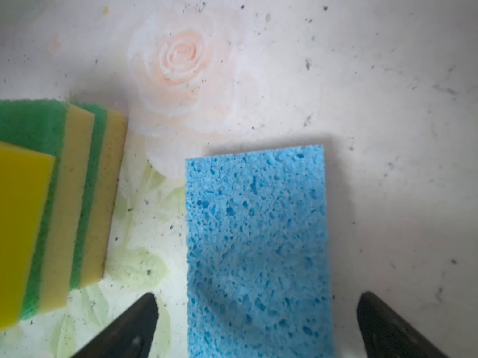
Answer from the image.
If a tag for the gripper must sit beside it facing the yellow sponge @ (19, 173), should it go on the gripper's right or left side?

left

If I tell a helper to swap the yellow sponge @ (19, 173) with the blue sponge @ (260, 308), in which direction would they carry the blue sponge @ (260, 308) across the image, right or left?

left

